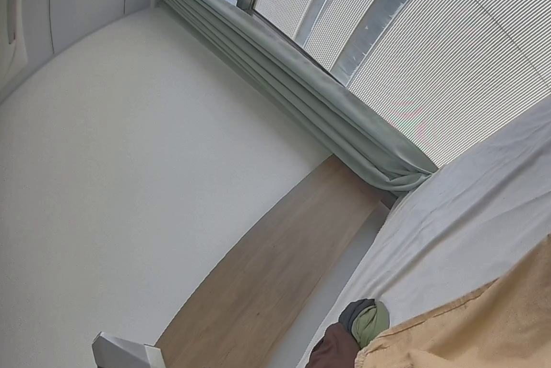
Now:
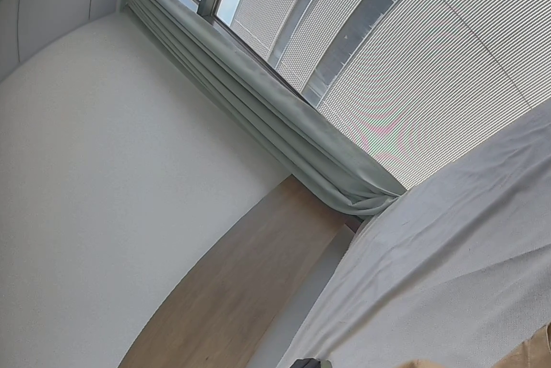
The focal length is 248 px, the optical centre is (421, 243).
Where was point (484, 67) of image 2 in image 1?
[507, 53]
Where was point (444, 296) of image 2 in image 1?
[485, 231]
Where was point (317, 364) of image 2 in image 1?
[372, 302]
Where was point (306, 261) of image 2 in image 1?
[348, 231]
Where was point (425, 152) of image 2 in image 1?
[456, 132]
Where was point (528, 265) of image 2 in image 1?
[549, 199]
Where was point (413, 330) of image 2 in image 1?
[460, 258]
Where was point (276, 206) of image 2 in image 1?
[320, 181]
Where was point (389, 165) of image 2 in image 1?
[423, 145]
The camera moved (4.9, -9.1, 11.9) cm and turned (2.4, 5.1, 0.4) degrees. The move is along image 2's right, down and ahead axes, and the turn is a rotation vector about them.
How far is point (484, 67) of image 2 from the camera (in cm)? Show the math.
Same point in image 1: (507, 53)
Lens distortion: too large to triangulate
Depth: about 80.8 cm
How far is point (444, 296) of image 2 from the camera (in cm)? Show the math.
Same point in image 1: (485, 231)
Lens distortion: small
With the camera's turn undone = (485, 231) rotated by (-2.4, -5.1, -0.4) degrees = (462, 241)
Disparity in y = 241 - 296 = -55 px
Pixels from centre = 241 - 243 = -2 px
Depth = (focal length * move down - pixels from centre * move ahead) / disparity = (248 * (-9.1) - (-2) * 11.9) / (-55) = (-2256.8 - (-23.8)) / (-55) = -2233 / (-55) = 40.6 cm
